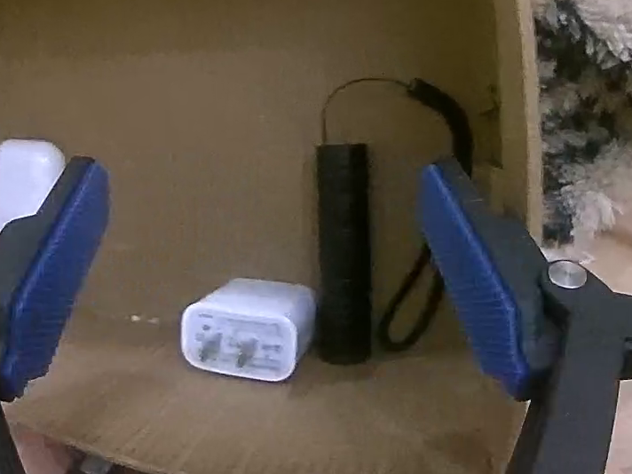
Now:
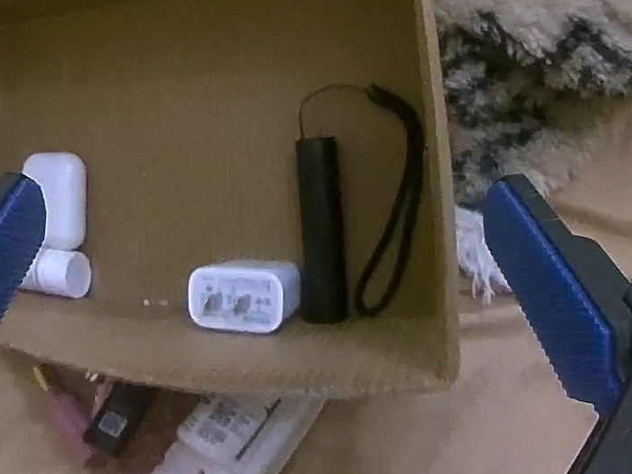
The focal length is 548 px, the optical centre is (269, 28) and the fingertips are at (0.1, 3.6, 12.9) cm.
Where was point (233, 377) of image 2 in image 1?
[233, 466]
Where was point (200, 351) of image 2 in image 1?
[194, 407]
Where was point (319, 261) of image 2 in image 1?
[340, 287]
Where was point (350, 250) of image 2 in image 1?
[376, 277]
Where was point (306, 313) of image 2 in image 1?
[322, 348]
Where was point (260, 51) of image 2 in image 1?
[278, 28]
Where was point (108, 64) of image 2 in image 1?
[94, 35]
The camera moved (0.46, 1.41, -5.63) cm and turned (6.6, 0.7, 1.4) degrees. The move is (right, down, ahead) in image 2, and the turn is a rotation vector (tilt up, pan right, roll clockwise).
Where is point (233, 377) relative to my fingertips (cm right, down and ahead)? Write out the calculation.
In image 1: (233, 466)
Lens distortion: too large to triangulate
Depth ≈ 15.4 cm
Right of the camera ≈ -1.2 cm
Down from the camera ≈ 11.5 cm
From the fingertips = (right, down, depth) − fingertips = (-1.2, 11.5, 15.4) − (0.1, 3.6, 12.9) = (-1.3, 7.9, 2.5) cm
Would closing now pinch that exact spot? no
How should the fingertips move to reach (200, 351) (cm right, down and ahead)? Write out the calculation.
In image 1: (194, 407)
Lens distortion: too large to triangulate
Depth ≈ 18.4 cm
Right of the camera ≈ -2.7 cm
Down from the camera ≈ 12.5 cm
From the fingertips = (right, down, depth) − fingertips = (-2.7, 12.5, 18.4) − (0.1, 3.6, 12.9) = (-2.8, 8.9, 5.5) cm
Would closing now pinch that exact spot? no
